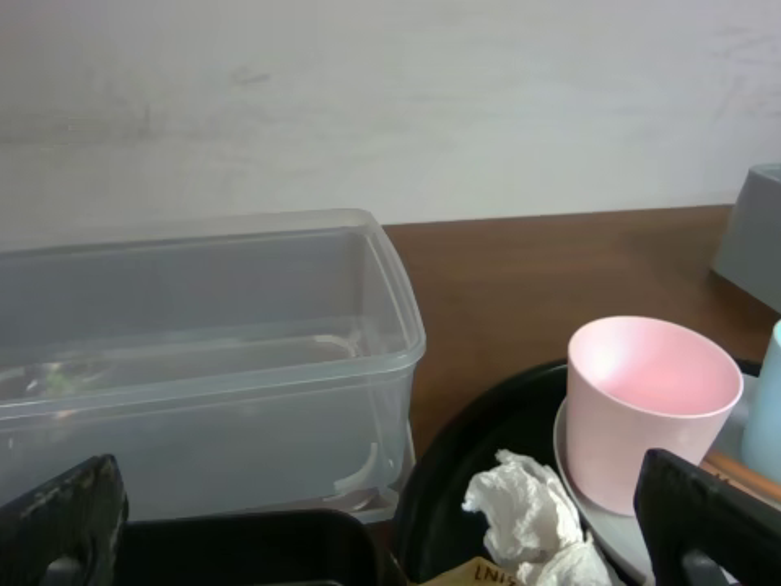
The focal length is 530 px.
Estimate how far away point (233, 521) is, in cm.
23.5
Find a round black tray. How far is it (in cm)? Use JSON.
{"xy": [505, 422], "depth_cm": 33.8}
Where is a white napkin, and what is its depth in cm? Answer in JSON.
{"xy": [541, 546], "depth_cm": 24.0}
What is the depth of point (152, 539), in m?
0.23
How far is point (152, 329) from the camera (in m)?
0.41
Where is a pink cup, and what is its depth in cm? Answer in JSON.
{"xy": [653, 376], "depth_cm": 28.7}
